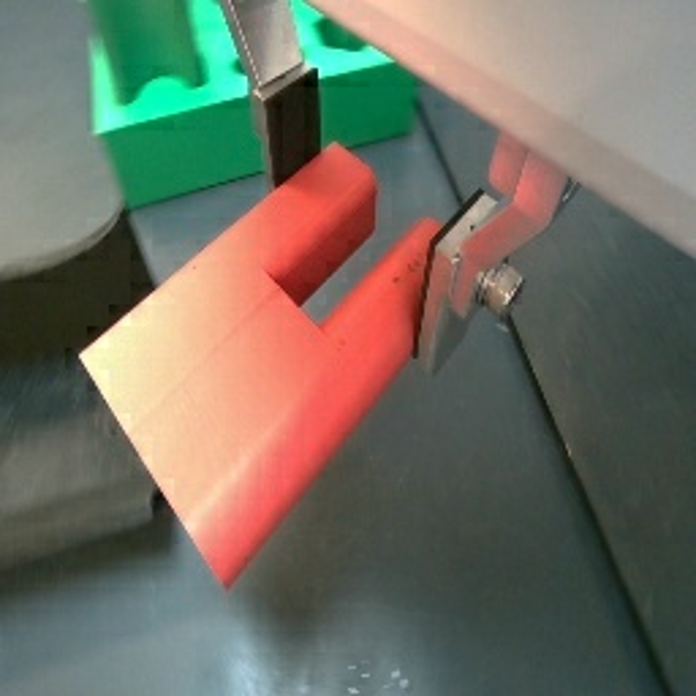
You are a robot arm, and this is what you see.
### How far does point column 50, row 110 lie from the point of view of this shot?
The camera is 0.363 m from point column 50, row 110.

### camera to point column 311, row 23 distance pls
Looks like 0.331 m.

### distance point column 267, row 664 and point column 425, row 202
0.246 m or so.

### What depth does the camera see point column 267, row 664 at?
Roughly 0.187 m from the viewpoint.

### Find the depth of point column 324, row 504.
Estimated at 0.218 m.

